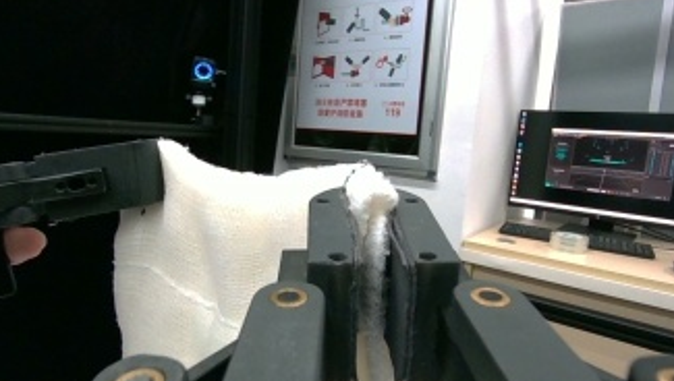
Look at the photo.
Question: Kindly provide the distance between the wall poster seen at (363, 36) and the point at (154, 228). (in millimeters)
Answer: 1460 millimeters

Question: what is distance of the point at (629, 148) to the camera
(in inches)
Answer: 57 inches

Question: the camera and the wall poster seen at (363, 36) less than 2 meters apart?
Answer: yes

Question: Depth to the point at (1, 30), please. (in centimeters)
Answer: 105 centimeters

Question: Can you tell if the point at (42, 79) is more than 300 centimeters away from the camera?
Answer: no

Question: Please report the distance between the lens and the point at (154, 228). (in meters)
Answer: 0.17 meters

